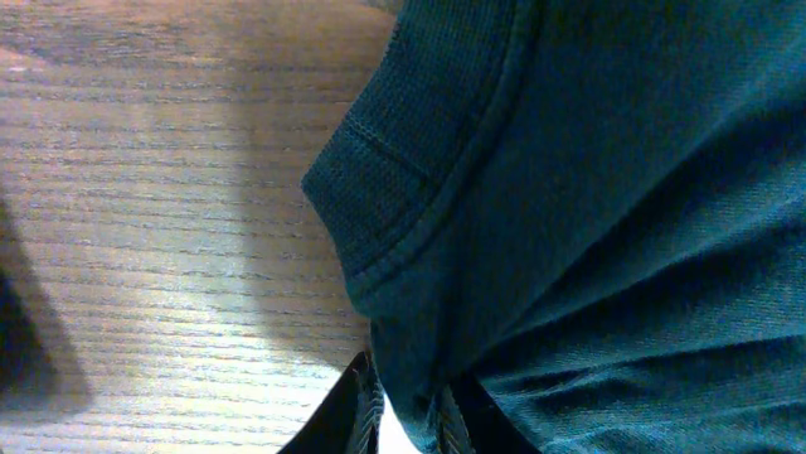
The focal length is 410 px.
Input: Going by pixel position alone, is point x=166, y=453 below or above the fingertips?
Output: Below.
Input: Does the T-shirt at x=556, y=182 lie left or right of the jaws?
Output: Right.
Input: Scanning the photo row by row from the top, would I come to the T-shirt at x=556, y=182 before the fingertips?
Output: Yes.
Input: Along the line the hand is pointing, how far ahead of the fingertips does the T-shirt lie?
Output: ~0.6 centimetres.
